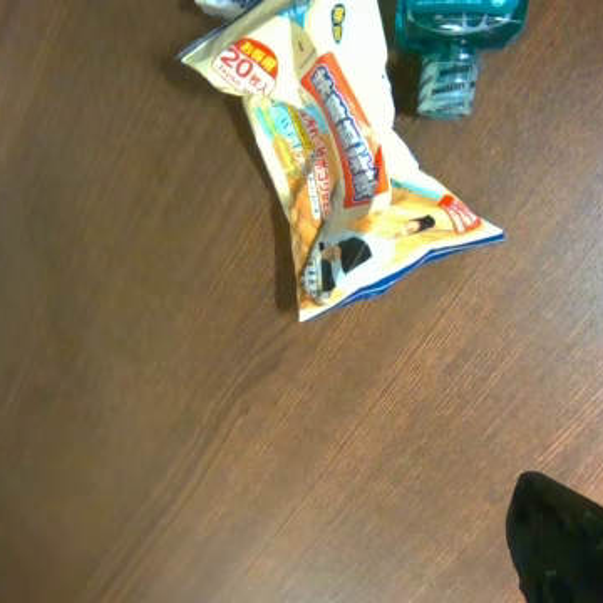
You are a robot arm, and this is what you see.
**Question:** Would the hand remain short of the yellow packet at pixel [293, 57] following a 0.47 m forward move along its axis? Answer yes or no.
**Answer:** No.

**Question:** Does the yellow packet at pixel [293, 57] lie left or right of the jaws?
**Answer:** right

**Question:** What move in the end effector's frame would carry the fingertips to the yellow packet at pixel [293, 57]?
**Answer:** Right by 0.027 m, then up by 0.068 m, then forward by 0.263 m.

